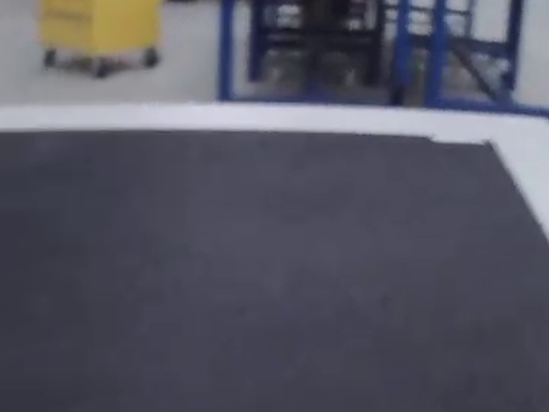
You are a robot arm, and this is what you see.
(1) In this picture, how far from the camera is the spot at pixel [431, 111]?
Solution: about 1.14 meters
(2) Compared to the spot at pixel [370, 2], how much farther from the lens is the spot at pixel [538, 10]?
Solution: about 1.72 meters
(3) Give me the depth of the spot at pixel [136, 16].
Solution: about 4.44 meters
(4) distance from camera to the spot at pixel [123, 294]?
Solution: about 0.61 meters
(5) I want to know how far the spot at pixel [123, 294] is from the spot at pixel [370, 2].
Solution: about 3.89 meters
